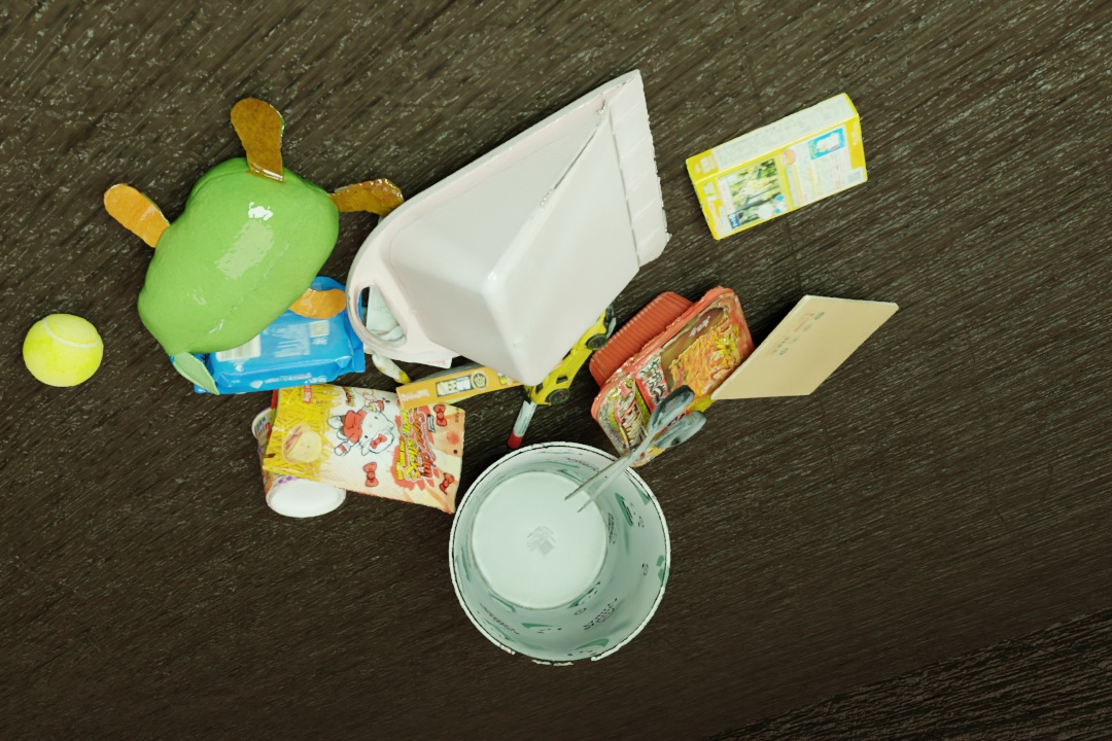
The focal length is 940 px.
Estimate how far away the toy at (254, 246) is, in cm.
74.9
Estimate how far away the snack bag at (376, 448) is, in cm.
98.2
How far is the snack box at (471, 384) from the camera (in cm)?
92.5
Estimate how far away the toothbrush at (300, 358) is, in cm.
90.1
